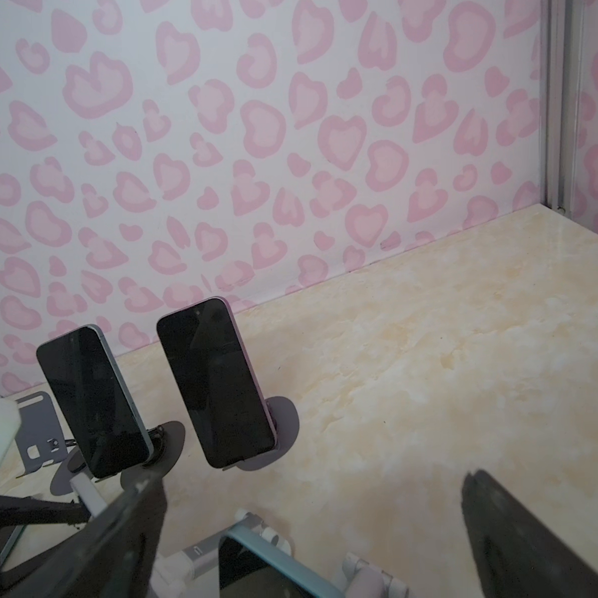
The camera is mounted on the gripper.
**How far left or right of the fingertips is the blue-edged phone near (258, 571)? I need it in inches. Use signs: + is right.**
-0.8

**up/down in my cam frame to face the blue-edged phone near (258, 571)**
down

**The blue-edged phone near (258, 571) is how far from the camera? I need it in inches.**
5.5

